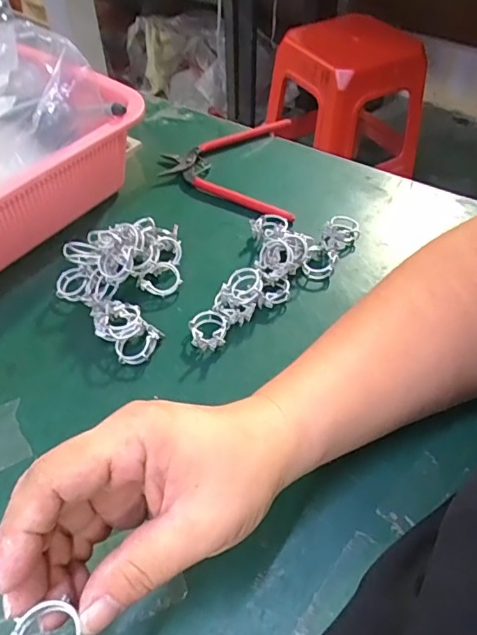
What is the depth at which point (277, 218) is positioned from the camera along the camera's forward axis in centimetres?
41.3

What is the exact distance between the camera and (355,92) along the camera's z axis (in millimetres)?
1176

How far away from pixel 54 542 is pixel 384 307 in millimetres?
195

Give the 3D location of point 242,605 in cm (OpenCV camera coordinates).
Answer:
(0.2, 14.1, 24.6)

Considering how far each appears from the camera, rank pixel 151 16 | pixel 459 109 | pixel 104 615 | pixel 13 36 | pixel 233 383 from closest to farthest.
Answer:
pixel 104 615, pixel 233 383, pixel 13 36, pixel 151 16, pixel 459 109

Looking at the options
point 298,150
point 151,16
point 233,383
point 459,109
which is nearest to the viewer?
point 233,383

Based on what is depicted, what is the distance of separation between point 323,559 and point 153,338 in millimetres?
167

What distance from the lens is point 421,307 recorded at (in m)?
0.269

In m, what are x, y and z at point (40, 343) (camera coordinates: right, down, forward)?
(-0.138, 0.018, 0.351)

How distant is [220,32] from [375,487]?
1573 mm

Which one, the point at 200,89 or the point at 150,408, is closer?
the point at 150,408

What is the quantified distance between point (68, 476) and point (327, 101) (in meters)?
1.221

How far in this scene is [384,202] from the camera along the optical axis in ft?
1.440

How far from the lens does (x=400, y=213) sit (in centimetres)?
43.1

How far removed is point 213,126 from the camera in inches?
19.96

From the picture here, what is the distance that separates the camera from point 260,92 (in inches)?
68.16

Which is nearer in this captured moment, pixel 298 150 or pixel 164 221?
pixel 164 221

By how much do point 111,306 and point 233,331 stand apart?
8.6 centimetres

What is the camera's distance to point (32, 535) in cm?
17.4

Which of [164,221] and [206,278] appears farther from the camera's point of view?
[164,221]

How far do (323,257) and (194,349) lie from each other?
0.419 feet

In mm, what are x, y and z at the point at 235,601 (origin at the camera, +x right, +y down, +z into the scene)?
(-1, 139, 247)

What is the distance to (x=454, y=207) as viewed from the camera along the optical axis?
0.433 m
